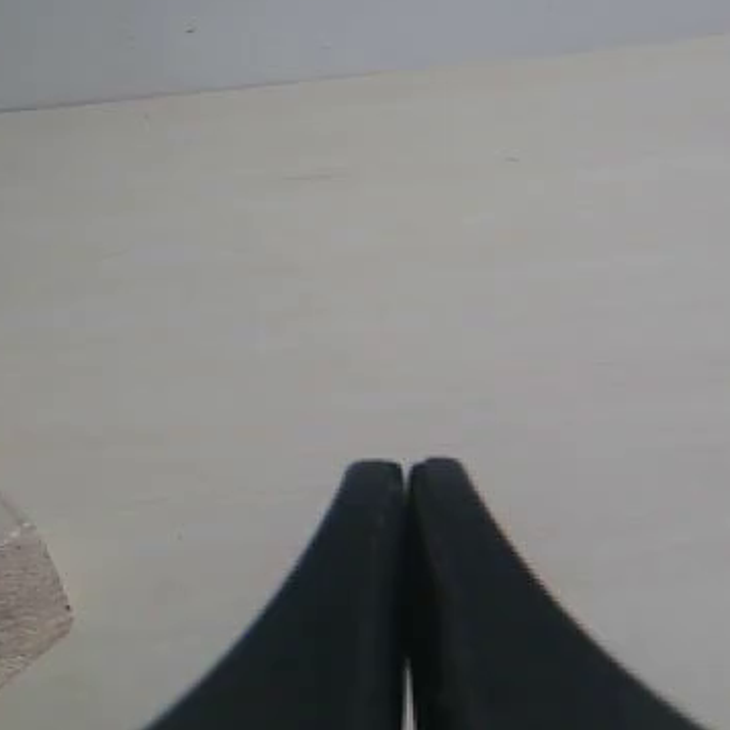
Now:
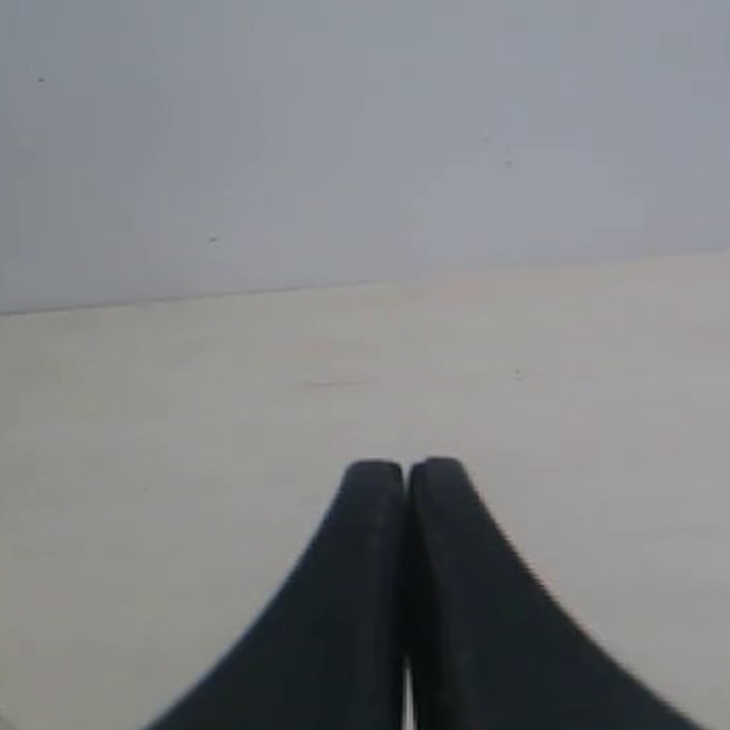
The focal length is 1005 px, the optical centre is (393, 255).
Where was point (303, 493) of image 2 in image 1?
[290, 281]
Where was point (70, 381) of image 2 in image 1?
[48, 177]
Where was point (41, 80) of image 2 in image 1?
out of view
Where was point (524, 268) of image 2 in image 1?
[516, 57]
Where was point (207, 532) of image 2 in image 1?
[194, 319]
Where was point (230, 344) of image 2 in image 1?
[211, 139]
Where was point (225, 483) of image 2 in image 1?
[211, 273]
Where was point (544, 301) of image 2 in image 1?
[537, 90]
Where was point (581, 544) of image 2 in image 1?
[570, 323]
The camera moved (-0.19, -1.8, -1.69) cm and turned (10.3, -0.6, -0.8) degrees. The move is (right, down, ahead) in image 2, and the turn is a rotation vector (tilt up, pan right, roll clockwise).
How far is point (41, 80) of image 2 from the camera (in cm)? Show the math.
Same point in image 1: out of view, so can't triangulate
Estimated depth ≈ 62.2 cm
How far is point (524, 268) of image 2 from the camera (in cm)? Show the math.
Same point in image 1: (516, 57)
Lens distortion: small
Corrected for the turn = (516, 57) rotated by (-10.3, 0.6, 0.8) degrees = (526, 242)
Shift in y = 242 - 268 = -26 px
Pixels from centre = 242 - 255 = -13 px
Depth = (focal length * move down - pixels from centre * move ahead) / shift = (1005 * (-1.8) - (-13) * (-1.69)) / (-26) = (-1809 - 21.97) / (-26) = -1830.97 / (-26) = 70.4 cm
